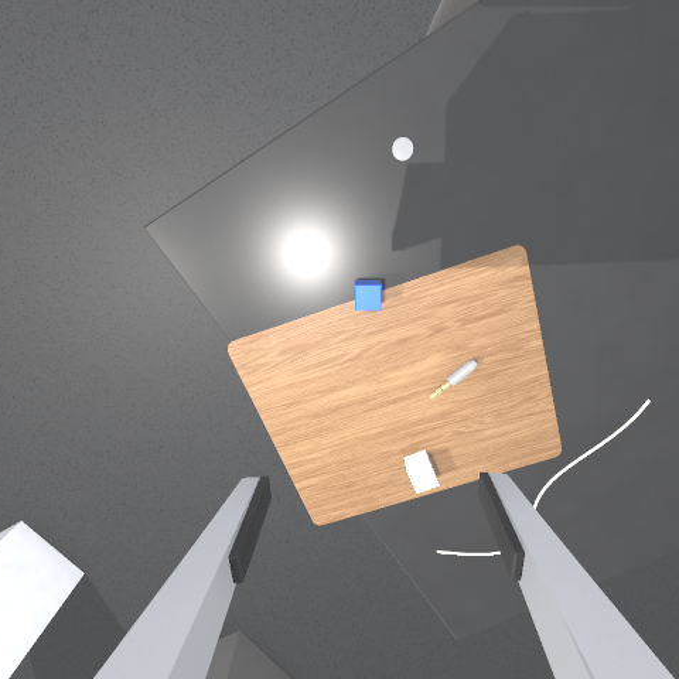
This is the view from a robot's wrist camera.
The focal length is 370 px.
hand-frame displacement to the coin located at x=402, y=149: Right 31 millimeters; up 133 millimeters; forward 310 millimeters
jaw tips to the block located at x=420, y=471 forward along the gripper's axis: 289 millimeters
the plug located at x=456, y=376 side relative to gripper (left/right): Right
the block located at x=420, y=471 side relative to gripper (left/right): Right
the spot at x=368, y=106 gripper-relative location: Left 2 millimeters; up 169 millimeters; forward 310 millimeters
